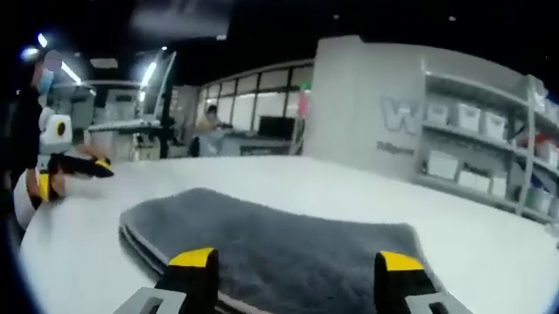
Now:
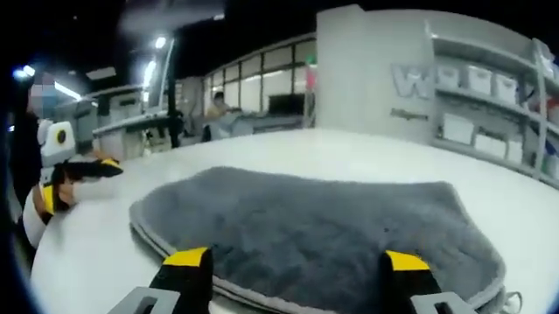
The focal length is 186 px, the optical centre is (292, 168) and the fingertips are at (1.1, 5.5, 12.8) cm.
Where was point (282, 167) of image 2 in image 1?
[262, 195]
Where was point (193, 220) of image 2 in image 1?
[179, 236]
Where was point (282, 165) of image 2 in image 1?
[262, 193]
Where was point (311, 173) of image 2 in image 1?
[286, 205]
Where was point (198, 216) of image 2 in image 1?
[183, 232]
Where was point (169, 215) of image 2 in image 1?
[157, 228]
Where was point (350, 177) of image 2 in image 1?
[322, 211]
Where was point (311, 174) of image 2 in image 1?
[285, 206]
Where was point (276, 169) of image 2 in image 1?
[255, 197]
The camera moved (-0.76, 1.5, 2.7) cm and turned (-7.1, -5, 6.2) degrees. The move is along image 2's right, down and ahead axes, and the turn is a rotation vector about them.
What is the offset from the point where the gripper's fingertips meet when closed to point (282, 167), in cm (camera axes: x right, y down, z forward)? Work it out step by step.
Same point in image 1: (262, 195)
Lens distortion: small
Corrected for the turn = (262, 195) rotated by (7.1, 5, -6.2) degrees = (280, 174)
Parallax in y = 174 - 167 = 7 px, too small to triangulate
Depth by eye ≈ 36.9 cm
Right of the camera ≈ -1.8 cm
Down from the camera ≈ -0.3 cm
Offset = (right, down, depth) - fingertips = (-1.8, -0.3, 36.9) - (1.1, 5.5, 12.8) = (-2.9, -5.8, 24.1) cm
Is that point where the fingertips would close? no
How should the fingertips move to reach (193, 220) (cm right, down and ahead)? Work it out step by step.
Same point in image 1: (179, 236)
Lens distortion: too large to triangulate
Depth by eye ≈ 13.3 cm
Right of the camera ≈ -8.1 cm
Down from the camera ≈ 4.3 cm
Offset = (right, down, depth) - fingertips = (-8.1, 4.3, 13.3) - (1.1, 5.5, 12.8) = (-9.2, -1.2, 0.5) cm
Is that point where the fingertips would close? no
